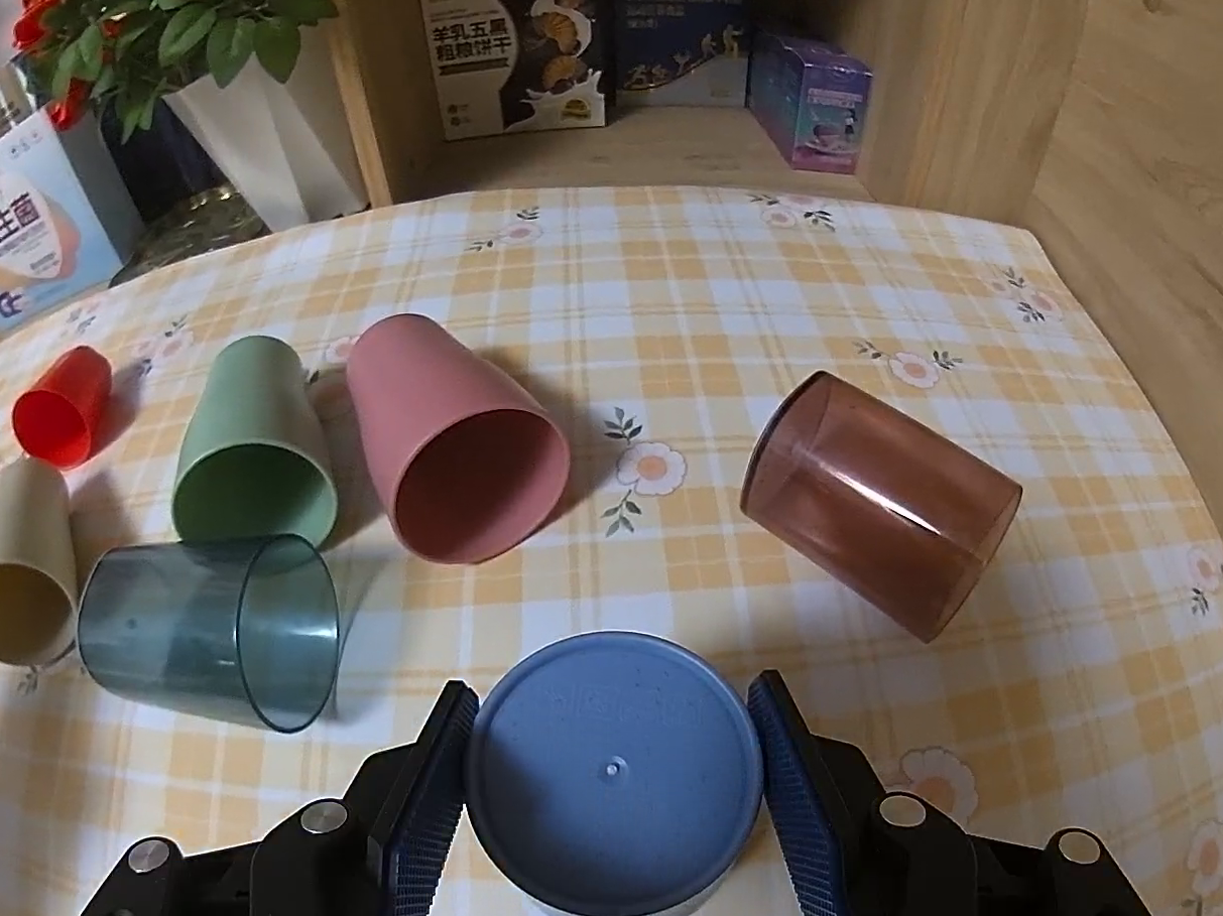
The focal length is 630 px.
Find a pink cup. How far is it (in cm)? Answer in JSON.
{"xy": [465, 456], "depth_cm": 26.2}
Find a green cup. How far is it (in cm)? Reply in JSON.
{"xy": [252, 466], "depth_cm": 25.6}
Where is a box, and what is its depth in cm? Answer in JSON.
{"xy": [515, 15], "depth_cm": 42.2}
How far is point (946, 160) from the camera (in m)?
0.371
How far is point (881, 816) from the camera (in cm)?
7.3
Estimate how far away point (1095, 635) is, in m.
0.219
